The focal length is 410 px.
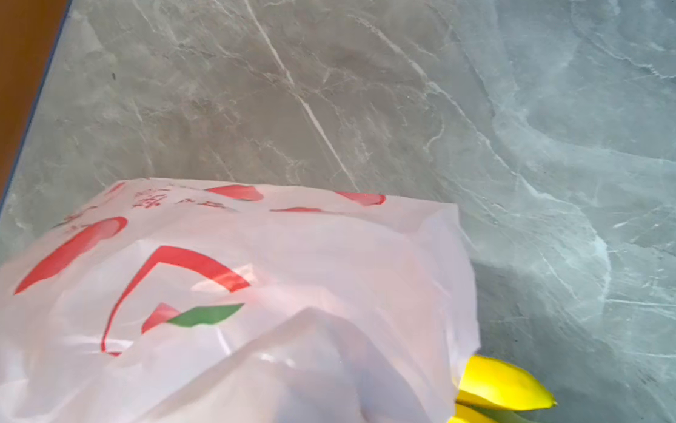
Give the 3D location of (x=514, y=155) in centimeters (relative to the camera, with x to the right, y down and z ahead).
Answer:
(17.8, -5.6, 41.8)

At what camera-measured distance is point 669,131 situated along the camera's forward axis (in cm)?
38.8

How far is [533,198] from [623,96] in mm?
128

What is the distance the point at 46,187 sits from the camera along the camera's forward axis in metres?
0.556

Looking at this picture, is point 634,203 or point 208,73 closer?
point 634,203

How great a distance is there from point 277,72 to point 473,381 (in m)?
0.374

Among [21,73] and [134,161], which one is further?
[21,73]

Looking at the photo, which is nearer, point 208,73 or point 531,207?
point 531,207

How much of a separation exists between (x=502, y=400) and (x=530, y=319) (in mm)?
116

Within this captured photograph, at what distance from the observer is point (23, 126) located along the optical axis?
2.020 feet

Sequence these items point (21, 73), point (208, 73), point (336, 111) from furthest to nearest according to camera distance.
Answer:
point (21, 73) → point (208, 73) → point (336, 111)

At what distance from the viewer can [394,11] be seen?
18.49 inches

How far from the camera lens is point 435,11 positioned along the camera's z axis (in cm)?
45.8

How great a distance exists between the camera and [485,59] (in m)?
0.438

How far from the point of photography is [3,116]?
58.8 centimetres

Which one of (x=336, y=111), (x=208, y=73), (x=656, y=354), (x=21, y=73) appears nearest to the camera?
(x=656, y=354)

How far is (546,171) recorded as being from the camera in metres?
0.410

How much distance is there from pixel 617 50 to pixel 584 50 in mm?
29

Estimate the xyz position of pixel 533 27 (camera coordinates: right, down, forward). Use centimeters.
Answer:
(21.0, -18.6, 43.0)

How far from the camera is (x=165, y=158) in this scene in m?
0.518

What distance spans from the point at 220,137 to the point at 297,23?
0.547ft

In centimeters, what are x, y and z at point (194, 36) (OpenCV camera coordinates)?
(-19.9, -22.7, 53.5)

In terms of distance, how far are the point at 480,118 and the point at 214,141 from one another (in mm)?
316
